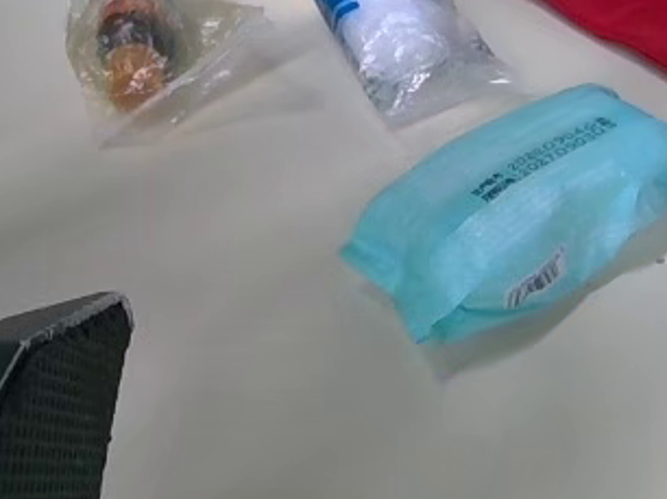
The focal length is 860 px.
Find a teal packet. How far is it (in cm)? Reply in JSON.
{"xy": [515, 210], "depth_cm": 21.0}
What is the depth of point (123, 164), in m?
0.289
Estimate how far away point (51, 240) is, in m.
0.271
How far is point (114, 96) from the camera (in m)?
0.288
